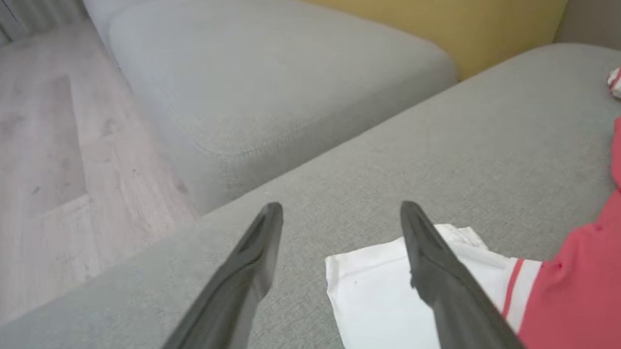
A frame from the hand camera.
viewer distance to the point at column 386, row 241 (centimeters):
23
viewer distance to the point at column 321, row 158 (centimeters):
34
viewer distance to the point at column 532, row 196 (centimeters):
23
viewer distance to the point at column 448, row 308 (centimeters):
7
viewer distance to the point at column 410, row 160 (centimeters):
30
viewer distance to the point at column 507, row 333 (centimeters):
6
